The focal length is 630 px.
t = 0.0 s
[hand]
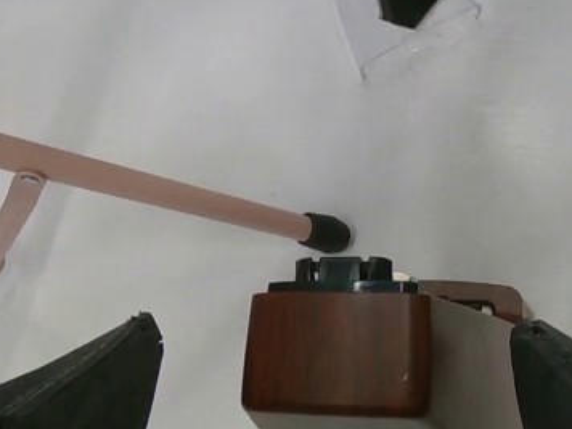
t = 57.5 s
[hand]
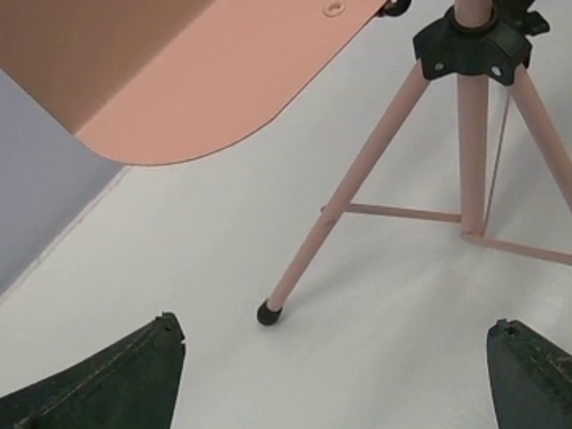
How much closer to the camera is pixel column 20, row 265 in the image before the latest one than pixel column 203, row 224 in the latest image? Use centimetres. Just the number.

24.1

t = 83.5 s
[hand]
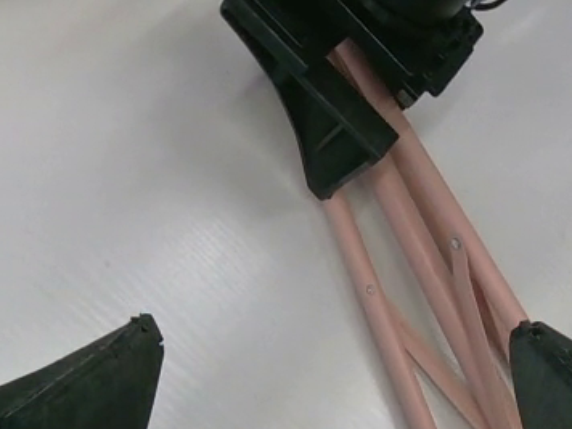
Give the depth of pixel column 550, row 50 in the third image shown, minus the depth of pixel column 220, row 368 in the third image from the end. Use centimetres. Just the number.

13.3

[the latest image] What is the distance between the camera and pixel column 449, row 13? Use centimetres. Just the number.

28.7

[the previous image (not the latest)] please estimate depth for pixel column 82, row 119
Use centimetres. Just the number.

14.8

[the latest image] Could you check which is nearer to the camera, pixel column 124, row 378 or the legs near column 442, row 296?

pixel column 124, row 378

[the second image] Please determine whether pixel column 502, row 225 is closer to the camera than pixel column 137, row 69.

No

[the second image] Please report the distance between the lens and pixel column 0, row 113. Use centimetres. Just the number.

58.9

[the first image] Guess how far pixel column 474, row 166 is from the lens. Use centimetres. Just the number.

33.3

